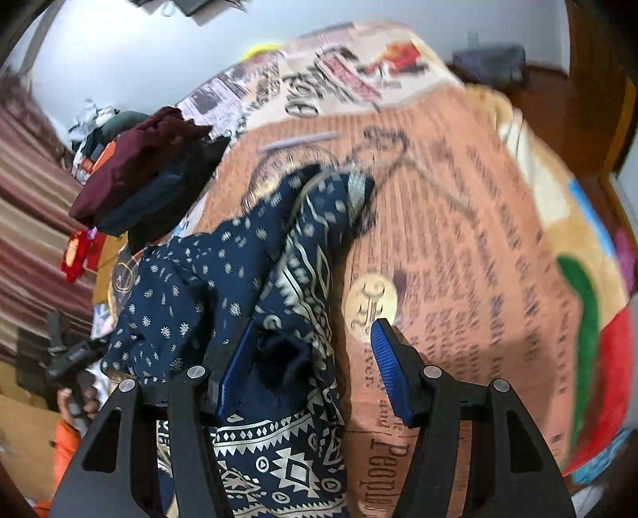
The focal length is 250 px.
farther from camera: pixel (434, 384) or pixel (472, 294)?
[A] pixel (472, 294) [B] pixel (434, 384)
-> A
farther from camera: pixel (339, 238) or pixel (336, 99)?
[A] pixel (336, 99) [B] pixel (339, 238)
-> A
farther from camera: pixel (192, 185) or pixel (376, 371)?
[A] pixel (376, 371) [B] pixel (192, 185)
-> B
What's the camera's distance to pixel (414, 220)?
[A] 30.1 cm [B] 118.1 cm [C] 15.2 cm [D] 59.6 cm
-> C
